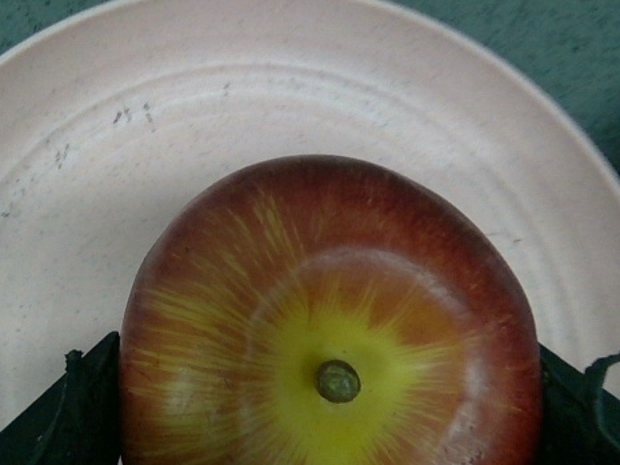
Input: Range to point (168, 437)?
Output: approx. 7.4 centimeters
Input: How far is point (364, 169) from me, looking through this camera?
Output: approx. 8.9 centimeters
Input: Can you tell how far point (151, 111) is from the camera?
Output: approx. 16.7 centimeters
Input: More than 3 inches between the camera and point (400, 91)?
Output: yes
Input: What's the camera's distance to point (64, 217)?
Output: approx. 15.5 centimeters
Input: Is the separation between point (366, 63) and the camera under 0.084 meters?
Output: no
